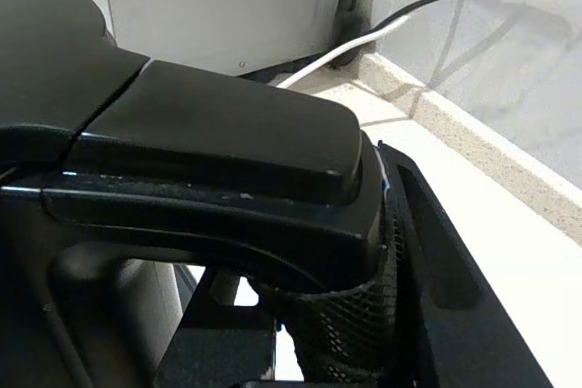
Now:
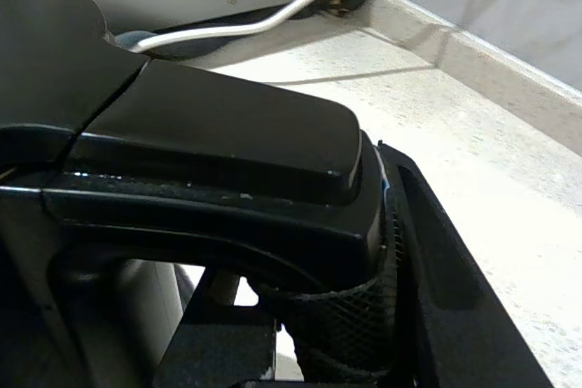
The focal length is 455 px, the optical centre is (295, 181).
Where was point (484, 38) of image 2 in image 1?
[448, 98]
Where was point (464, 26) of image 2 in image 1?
[433, 86]
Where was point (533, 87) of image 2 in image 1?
[484, 142]
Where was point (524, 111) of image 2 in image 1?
[477, 161]
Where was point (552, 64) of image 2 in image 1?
[499, 125]
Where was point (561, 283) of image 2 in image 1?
hidden
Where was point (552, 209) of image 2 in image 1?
[488, 246]
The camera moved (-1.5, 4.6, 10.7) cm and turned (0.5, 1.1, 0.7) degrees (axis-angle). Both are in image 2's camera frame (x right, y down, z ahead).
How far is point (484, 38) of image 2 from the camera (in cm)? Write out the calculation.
Match in image 1: (448, 98)
Lens distortion: small
Without the rotation = (448, 98) rotated by (-0.5, -1.1, -0.7) degrees = (437, 101)
Disparity in y = 101 - 38 = 63 px
Pixels from centre = 101 - 181 = -80 px
Depth = (focal length * move down - pixels from centre * move ahead) / disparity = (455 * 4.6 - (-80) * 10.7) / 63 = (2093 - (-856)) / 63 = 2949 / 63 = 46.8 cm
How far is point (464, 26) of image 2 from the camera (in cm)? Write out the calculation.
Match in image 1: (433, 86)
Lens distortion: small
Without the rotation = (433, 86) rotated by (-0.5, -1.1, -0.7) degrees = (422, 89)
Disparity in y = 89 - 26 = 63 px
Pixels from centre = 89 - 181 = -92 px
Depth = (focal length * move down - pixels from centre * move ahead) / disparity = (455 * 4.6 - (-92) * 10.7) / 63 = (2093 - (-984.4)) / 63 = 3077.4 / 63 = 48.8 cm
